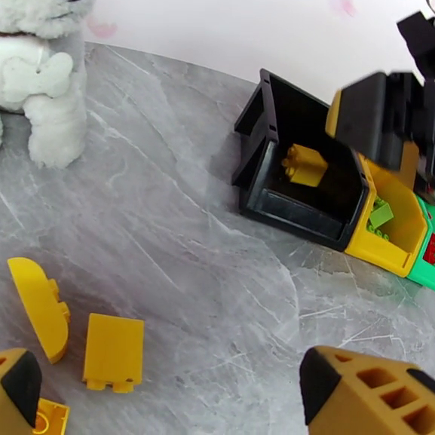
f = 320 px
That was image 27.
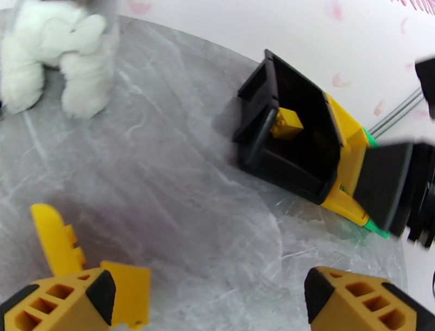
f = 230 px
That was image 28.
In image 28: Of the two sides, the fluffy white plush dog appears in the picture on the left.
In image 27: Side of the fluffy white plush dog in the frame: left.
